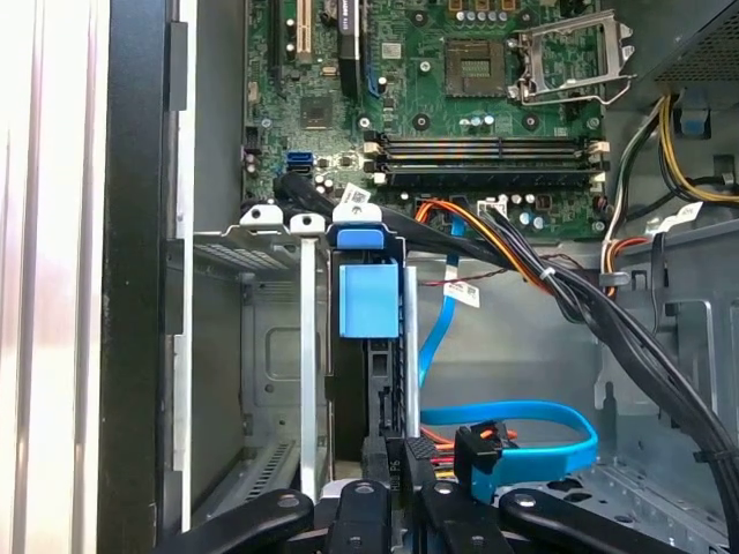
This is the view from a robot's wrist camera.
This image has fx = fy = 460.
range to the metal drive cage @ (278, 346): 12.4 inches
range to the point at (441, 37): 12.4 inches
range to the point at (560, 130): 12.3 inches
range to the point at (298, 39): 11.8 inches
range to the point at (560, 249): 12.4 inches
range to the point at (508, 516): 4.0 inches
